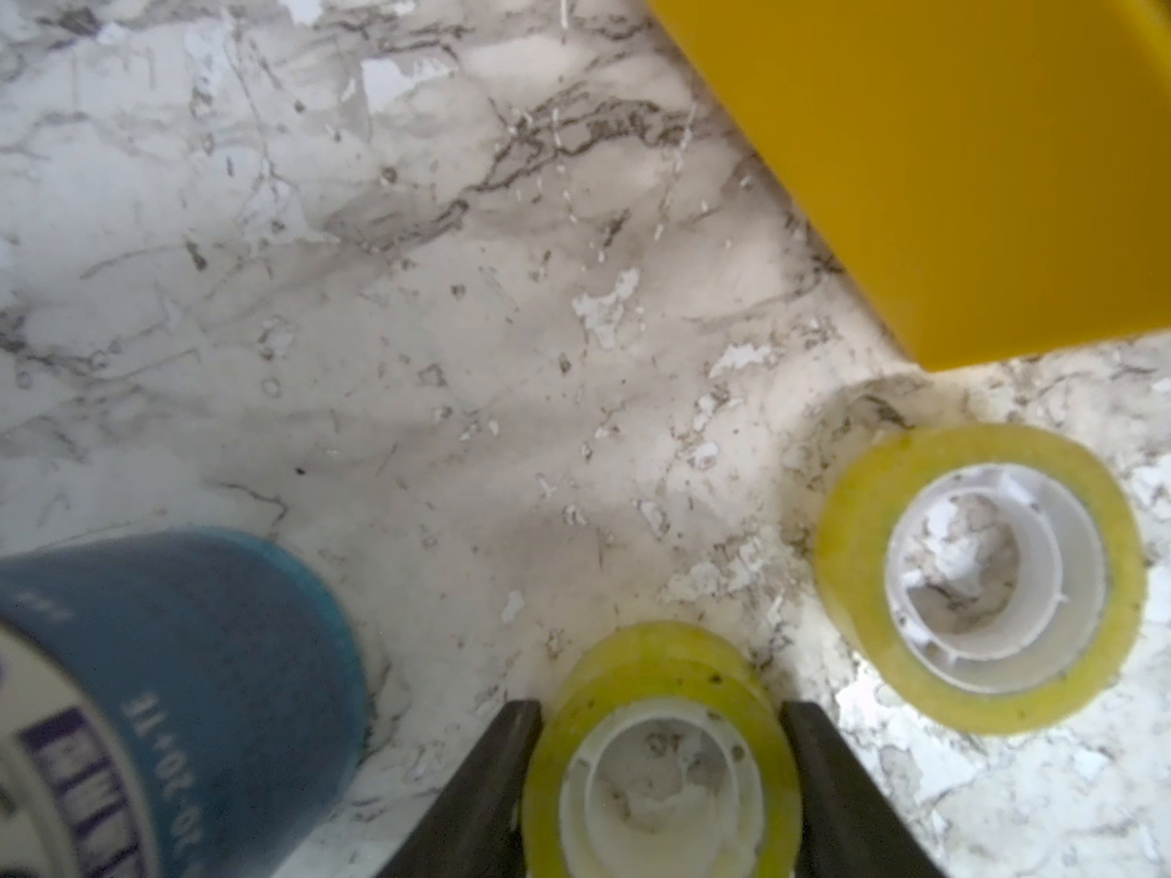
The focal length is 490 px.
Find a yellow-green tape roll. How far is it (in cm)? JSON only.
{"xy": [660, 791], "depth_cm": 9.7}
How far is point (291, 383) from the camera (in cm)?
10.0
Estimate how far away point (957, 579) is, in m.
0.098
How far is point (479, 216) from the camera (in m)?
0.099
